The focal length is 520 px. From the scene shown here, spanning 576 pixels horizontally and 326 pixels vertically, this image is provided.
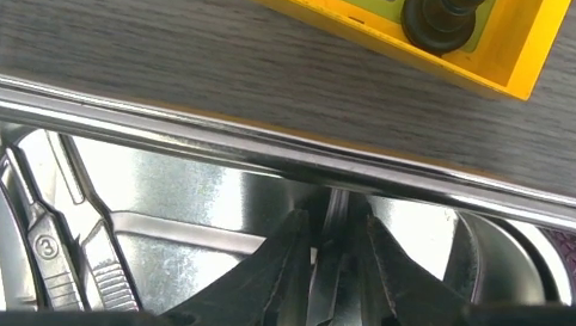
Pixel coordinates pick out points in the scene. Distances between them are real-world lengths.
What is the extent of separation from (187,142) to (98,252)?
0.081m

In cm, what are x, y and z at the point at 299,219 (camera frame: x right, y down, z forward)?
(0.3, 1.5, 13.8)

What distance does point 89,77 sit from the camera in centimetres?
15.9

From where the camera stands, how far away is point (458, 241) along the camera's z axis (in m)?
0.148

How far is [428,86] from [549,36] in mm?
42

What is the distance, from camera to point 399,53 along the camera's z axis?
0.432 ft

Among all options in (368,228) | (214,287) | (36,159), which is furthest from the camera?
(36,159)

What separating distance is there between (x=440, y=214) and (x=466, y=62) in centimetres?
4.5

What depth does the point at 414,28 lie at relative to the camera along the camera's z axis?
5.49 inches

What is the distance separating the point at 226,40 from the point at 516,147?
94 mm

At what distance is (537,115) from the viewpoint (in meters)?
0.151

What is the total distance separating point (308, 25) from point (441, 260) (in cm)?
8.0

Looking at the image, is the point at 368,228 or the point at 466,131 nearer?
the point at 368,228

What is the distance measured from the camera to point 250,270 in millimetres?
101

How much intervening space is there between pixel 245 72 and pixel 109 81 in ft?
0.132

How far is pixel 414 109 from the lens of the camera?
15.4 centimetres

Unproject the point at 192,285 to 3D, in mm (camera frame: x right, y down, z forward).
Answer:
(-28, 36, 156)

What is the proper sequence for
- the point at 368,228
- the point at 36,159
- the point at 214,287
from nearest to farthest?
the point at 214,287 → the point at 368,228 → the point at 36,159

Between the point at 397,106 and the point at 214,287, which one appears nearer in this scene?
the point at 214,287

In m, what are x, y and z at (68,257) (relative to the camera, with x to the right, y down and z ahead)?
(-0.062, 0.027, 0.154)

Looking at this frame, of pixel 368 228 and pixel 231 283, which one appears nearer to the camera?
pixel 231 283

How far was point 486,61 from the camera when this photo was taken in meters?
0.139

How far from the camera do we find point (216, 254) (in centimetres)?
15.4
